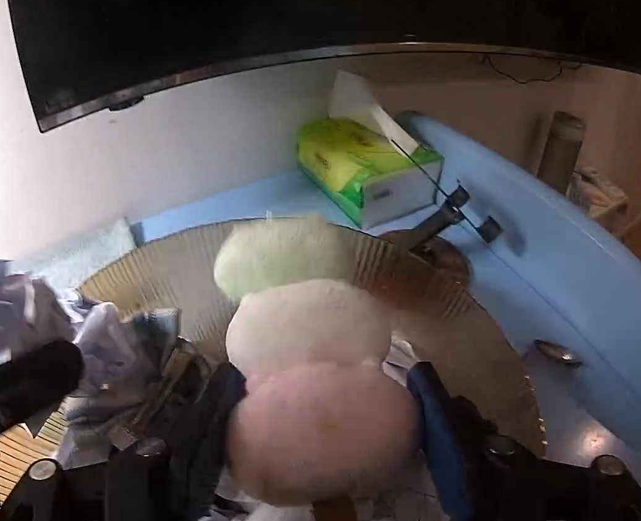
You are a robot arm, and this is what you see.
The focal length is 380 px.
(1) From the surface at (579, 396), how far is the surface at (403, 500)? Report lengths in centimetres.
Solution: Just about 19.7 centimetres.
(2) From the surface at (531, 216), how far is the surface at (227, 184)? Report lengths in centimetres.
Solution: Just about 29.9 centimetres.
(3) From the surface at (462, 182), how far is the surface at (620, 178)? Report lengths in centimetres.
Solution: Just about 118.5 centimetres.
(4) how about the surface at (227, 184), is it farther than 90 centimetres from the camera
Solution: No
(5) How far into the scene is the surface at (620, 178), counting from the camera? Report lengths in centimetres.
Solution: Its depth is about 103.1 centimetres.
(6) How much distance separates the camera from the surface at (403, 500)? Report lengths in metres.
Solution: It's 0.096 metres away.
